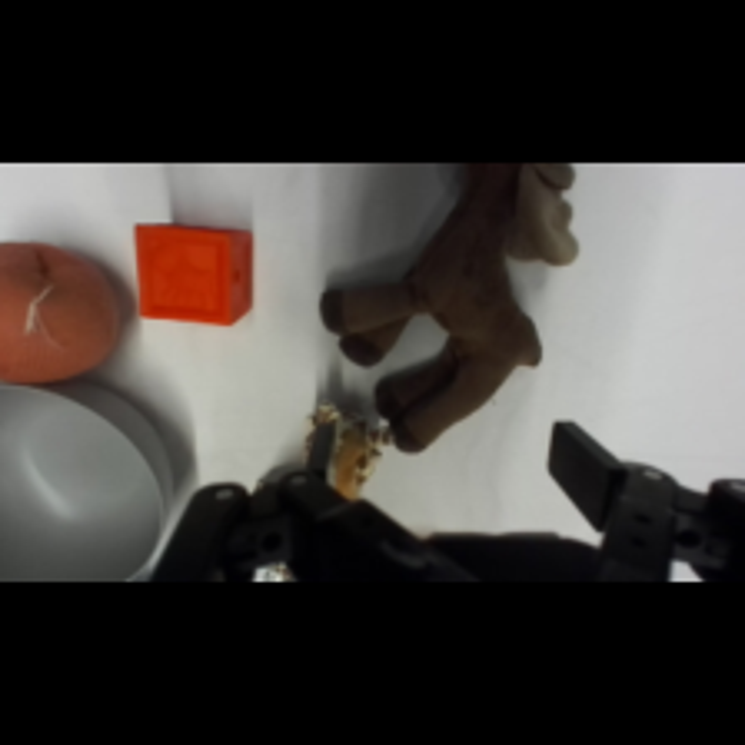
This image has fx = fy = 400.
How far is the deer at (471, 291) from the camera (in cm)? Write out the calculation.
True size ≈ 10.6 cm
Endpoints: (430, 244), (535, 364)
Size in pixels = √((535 − 430)² + (364 − 244)²) = 159 px
Depth = focal length × true size ÷ size in pixels = 400 × 10.6 ÷ 159 = 26.7 cm
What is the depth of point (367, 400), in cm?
32.0
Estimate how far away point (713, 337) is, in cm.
31.1
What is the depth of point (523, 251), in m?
0.25
